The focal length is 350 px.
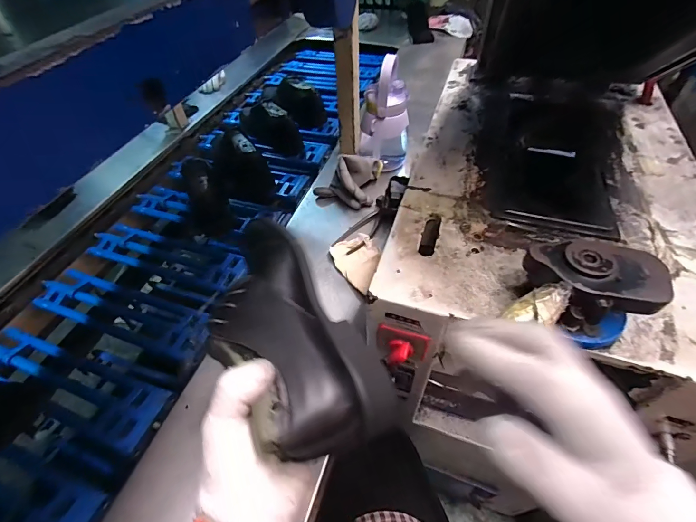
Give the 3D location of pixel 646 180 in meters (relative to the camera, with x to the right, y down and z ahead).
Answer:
(0.432, -0.117, 0.525)

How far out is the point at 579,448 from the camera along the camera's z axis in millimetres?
196

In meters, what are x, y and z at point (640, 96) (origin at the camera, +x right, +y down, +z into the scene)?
(0.546, -0.309, 0.676)

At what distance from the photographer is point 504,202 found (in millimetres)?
498

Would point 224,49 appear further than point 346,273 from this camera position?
No

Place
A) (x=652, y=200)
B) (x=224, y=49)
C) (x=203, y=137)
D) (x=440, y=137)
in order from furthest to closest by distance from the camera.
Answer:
(x=203, y=137), (x=440, y=137), (x=652, y=200), (x=224, y=49)

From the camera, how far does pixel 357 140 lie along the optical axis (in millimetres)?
828

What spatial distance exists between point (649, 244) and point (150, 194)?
971mm

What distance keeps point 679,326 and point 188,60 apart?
1.842 feet

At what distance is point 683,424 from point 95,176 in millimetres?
1126

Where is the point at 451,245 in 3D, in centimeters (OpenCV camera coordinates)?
(13.0, -2.0, 44.7)

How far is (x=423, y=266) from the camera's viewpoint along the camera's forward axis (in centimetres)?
42.7

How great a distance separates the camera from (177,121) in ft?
3.144

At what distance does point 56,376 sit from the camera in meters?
0.556

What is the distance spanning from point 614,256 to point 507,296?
10.2 centimetres

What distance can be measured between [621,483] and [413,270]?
0.261 m

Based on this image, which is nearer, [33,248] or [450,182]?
[450,182]

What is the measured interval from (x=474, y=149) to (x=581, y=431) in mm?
492

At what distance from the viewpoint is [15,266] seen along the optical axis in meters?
0.674

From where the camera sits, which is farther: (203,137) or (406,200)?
(203,137)

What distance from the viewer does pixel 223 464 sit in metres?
0.231

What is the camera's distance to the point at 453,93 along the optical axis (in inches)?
28.95

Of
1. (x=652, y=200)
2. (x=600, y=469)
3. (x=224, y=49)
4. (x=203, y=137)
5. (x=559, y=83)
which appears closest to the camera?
(x=600, y=469)
